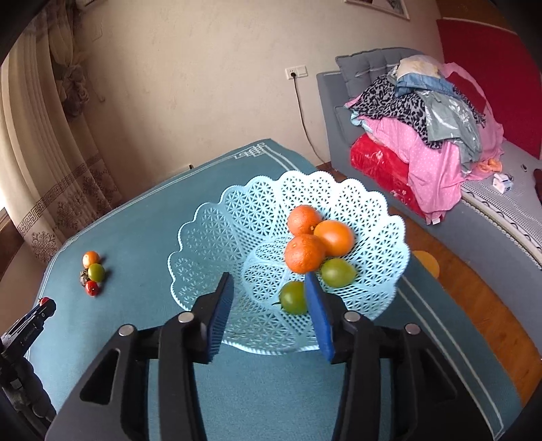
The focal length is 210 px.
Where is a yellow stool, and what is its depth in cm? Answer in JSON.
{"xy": [428, 261], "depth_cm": 72.0}
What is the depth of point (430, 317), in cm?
13.3
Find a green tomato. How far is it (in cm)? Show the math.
Pixel: (337, 273)
Endpoints: (328, 285), (346, 261)
Size in pixels = √((346 - 328)² + (285 - 261)²) = 30 px
Actual size ≈ 2.6 cm
Distance = focal length × actual size / size in pixels = 210 × 2.6 / 30 = 18.2 cm
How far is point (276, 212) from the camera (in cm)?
26.3
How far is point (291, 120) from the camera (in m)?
1.457
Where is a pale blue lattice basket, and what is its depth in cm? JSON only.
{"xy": [240, 234], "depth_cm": 24.8}
